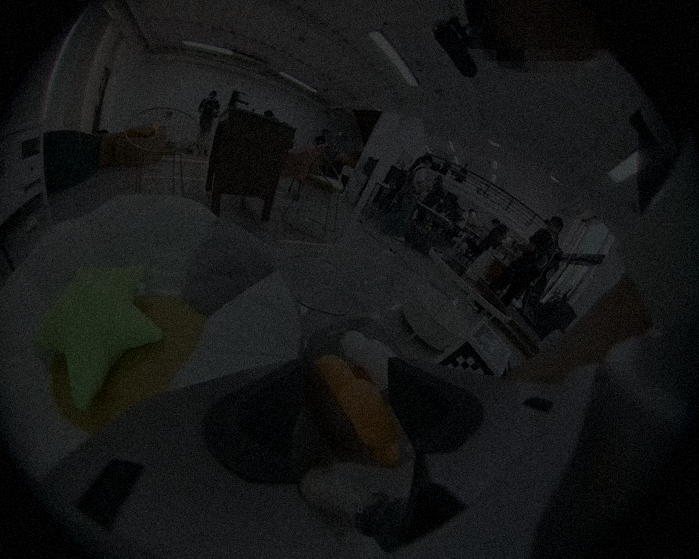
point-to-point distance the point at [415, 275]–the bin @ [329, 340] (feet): 5.2
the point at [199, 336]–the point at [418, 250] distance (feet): 10.8
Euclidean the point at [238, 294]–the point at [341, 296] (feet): 1.9
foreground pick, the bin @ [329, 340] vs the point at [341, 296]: bin @ [329, 340]
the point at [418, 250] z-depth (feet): 9.8
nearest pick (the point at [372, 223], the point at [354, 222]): point at [354, 222]
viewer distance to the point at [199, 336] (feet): 1.0
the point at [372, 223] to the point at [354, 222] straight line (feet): 2.4
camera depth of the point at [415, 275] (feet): 5.8
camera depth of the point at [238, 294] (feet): 1.3
